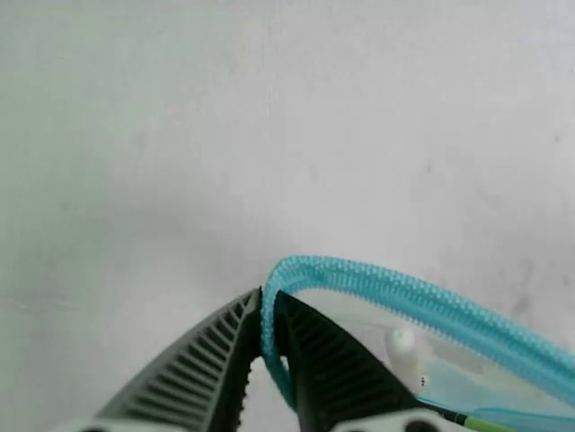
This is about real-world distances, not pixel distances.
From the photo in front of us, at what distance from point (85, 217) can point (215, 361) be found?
0.252m

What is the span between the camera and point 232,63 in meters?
0.314

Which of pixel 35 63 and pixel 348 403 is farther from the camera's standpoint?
pixel 35 63

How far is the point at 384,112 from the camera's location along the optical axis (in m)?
0.300

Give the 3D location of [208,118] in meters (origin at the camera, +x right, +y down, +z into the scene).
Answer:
(-0.060, -0.076, 0.310)

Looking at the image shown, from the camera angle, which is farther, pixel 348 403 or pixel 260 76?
pixel 260 76

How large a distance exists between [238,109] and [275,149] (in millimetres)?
43

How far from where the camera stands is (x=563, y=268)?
0.277m

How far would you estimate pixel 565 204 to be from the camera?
28.3 centimetres

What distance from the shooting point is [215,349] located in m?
0.101

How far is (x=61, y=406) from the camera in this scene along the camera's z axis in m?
0.290

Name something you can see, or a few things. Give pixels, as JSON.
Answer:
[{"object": "pouch", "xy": [404, 298]}]

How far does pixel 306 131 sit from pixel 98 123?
162mm

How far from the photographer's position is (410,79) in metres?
0.302

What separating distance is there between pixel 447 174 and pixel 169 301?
8.66 inches

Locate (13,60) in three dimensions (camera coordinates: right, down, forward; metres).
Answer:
(-0.223, -0.129, 0.330)

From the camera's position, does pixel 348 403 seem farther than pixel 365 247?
No

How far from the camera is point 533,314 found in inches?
10.81
